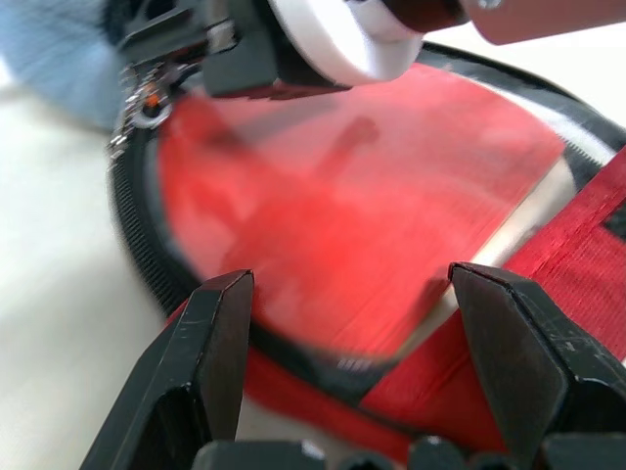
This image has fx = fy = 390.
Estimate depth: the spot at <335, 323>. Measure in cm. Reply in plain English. From where the picture was taken, the spot at <335, 323> is about 10.2 cm away.
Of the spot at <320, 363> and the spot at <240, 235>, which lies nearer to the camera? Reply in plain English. From the camera's viewpoint, the closer of the spot at <320, 363> and the spot at <240, 235> is the spot at <320, 363>.
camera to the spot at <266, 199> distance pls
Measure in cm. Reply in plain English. The depth of the spot at <266, 199> is 13.4 cm.
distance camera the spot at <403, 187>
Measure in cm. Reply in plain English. The z-distance from the camera to the spot at <403, 187> is 13.2 cm.
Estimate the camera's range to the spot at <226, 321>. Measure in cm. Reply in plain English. The camera's distance to the spot at <226, 321> comes out to 7.6 cm.
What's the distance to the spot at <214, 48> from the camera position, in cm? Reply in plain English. The depth of the spot at <214, 48> is 10.2 cm.
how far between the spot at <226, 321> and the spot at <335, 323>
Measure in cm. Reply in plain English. The distance from the spot at <226, 321> to the spot at <335, 323> is 3.5 cm.
